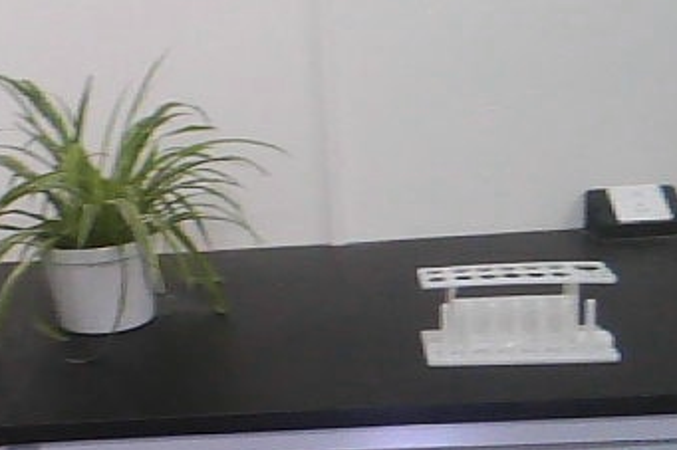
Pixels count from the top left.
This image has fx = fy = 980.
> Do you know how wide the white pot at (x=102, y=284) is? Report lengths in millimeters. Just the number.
138
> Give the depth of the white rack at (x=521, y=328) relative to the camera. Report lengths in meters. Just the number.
1.196
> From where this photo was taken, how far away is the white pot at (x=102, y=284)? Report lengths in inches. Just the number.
52.8
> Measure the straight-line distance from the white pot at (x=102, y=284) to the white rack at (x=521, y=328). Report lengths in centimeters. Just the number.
55.1
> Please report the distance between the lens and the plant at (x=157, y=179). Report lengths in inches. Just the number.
54.1
